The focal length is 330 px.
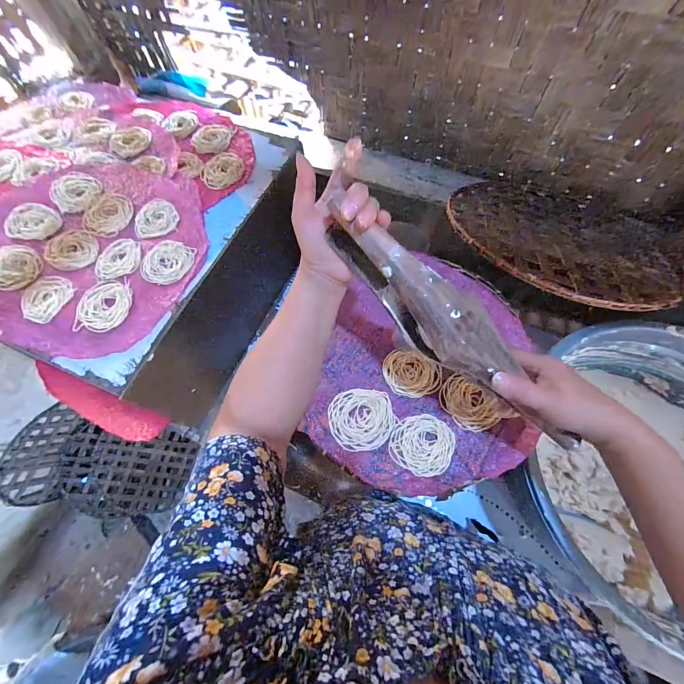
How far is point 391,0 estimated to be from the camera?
0.534m

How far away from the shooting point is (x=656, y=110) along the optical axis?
517 mm

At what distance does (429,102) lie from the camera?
0.644 m

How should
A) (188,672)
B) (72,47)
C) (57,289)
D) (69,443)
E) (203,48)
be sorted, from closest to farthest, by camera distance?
(188,672) < (57,289) < (72,47) < (203,48) < (69,443)

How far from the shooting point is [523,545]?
0.532 metres

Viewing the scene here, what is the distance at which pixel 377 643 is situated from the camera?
0.194 meters

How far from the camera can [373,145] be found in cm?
78.0

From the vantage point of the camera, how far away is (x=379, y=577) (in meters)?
0.252

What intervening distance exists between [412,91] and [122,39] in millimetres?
787

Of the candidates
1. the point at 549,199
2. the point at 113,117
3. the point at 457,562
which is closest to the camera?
the point at 457,562

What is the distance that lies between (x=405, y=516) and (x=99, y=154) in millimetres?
757

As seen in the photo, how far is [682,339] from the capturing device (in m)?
0.490

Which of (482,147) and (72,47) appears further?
(72,47)

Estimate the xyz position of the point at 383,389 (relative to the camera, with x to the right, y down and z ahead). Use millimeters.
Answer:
(55, 63, 436)

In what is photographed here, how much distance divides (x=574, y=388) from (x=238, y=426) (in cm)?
31.1

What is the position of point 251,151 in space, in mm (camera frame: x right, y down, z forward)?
(-163, -342, 587)

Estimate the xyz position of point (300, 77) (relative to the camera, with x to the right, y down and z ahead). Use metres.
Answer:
(-0.093, -0.584, 0.721)

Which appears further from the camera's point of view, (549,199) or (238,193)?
(549,199)

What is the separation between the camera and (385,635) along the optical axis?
201mm

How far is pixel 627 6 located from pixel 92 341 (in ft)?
2.760

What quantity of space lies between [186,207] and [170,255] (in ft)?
0.305

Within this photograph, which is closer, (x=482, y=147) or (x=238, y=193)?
(x=238, y=193)

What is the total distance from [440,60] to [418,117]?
112 mm
